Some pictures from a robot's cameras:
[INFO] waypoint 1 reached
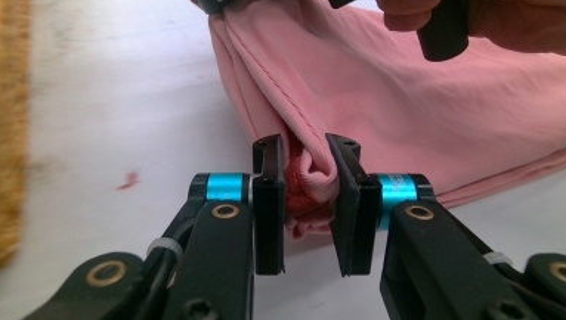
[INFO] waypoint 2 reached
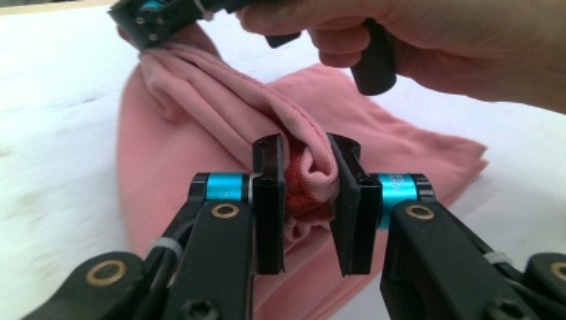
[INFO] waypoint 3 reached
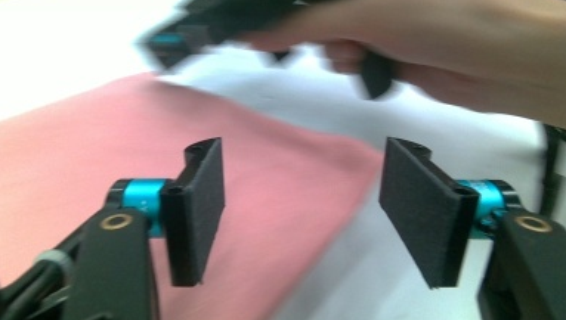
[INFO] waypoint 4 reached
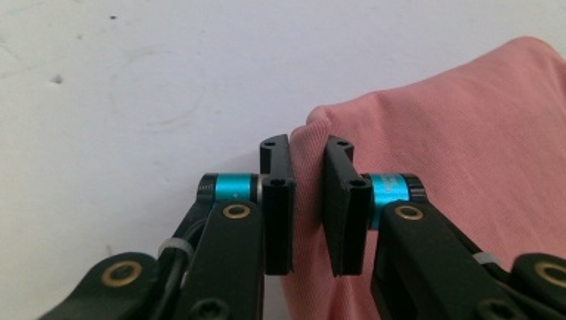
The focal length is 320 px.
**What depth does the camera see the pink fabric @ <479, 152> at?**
17 cm

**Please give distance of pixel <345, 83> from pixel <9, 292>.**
18 cm

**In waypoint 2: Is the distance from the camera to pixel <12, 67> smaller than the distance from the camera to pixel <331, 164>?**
No

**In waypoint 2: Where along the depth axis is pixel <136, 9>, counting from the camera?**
16 cm

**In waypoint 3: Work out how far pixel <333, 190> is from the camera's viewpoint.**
18 cm

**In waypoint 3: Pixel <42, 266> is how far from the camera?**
6 cm

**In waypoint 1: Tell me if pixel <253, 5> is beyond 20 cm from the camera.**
No

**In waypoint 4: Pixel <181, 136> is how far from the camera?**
16 cm

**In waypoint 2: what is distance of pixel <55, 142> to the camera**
21 cm

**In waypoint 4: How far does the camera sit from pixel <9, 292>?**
12 cm

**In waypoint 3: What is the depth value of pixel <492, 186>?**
8 cm

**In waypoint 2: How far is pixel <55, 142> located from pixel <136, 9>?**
11 cm

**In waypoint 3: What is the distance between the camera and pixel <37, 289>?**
6 cm

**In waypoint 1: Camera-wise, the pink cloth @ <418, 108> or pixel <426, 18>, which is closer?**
Pixel <426, 18>

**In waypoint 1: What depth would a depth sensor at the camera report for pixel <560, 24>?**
14 cm

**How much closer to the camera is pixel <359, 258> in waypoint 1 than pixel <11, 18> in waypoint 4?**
10 cm

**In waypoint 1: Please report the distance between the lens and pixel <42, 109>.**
19 cm

